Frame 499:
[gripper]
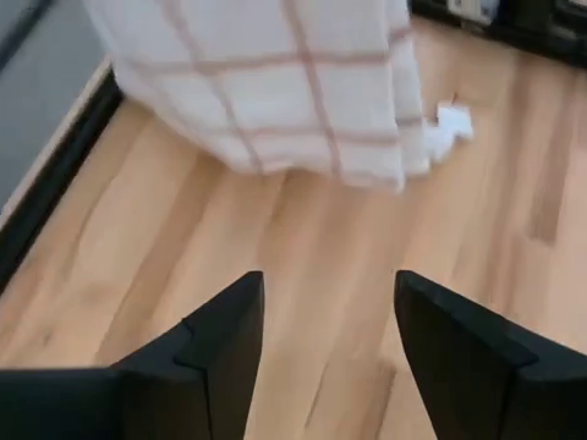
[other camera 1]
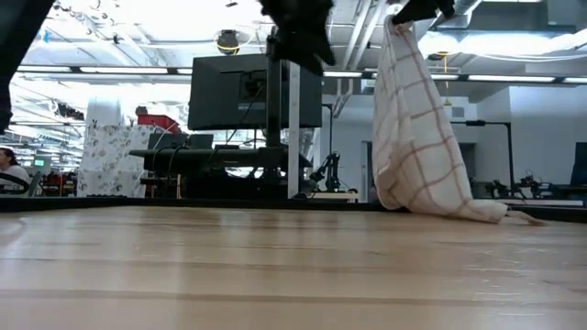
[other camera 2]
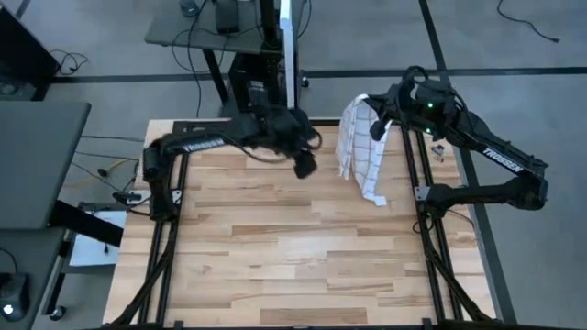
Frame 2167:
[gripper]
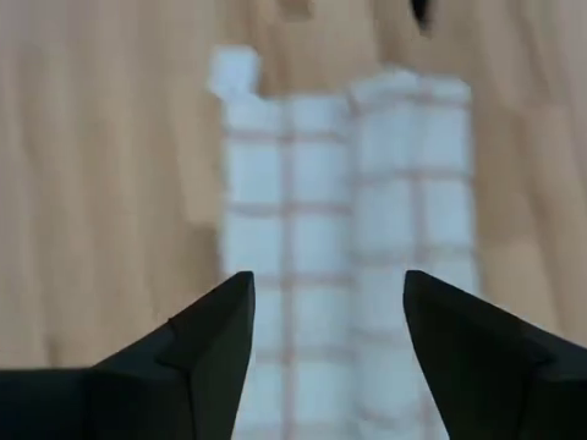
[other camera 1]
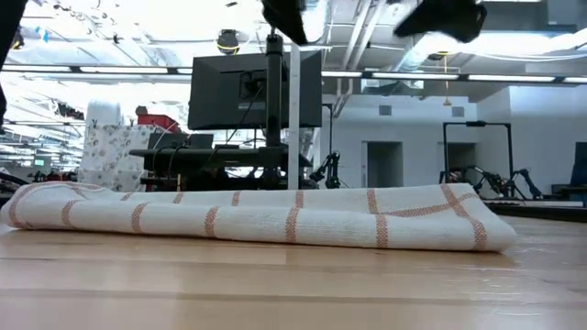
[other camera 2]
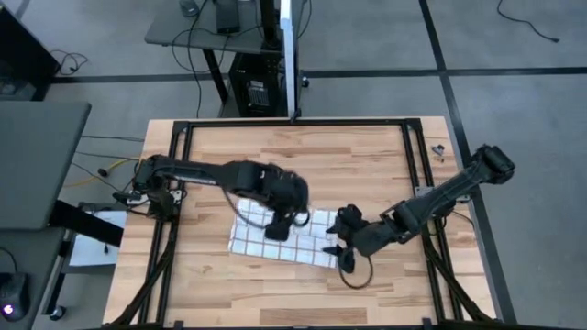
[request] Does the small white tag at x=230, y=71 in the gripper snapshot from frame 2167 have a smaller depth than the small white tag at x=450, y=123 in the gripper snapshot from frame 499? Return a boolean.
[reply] True
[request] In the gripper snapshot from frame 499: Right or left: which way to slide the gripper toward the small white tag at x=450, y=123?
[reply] Right.
